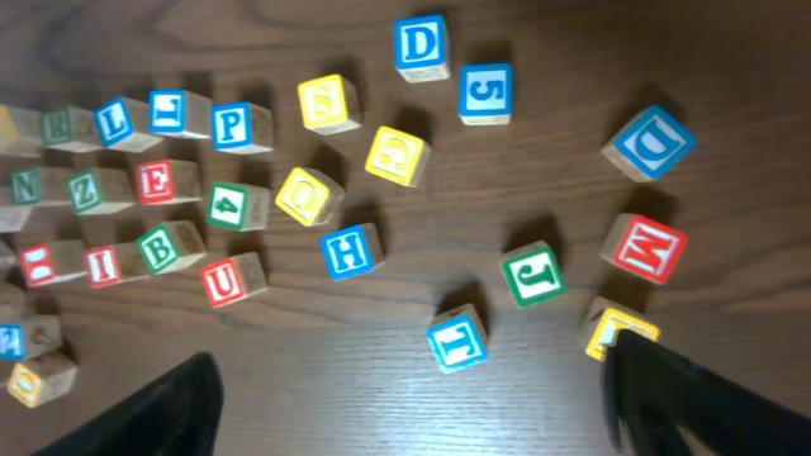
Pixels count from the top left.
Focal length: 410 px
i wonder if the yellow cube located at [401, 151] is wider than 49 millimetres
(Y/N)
N
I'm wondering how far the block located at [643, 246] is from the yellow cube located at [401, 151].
The yellow cube located at [401, 151] and the block located at [643, 246] sit about 148 millimetres from each other.
